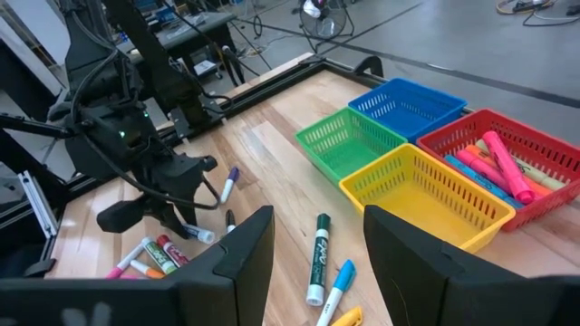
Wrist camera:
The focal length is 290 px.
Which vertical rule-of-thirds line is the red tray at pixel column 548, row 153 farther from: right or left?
left

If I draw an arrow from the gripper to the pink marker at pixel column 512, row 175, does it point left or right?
right

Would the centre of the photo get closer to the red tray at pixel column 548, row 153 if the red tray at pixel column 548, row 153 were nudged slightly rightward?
no

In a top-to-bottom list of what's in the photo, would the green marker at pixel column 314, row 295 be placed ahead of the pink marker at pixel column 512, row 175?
no

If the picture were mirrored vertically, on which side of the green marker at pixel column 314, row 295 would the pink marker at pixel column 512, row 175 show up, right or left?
right

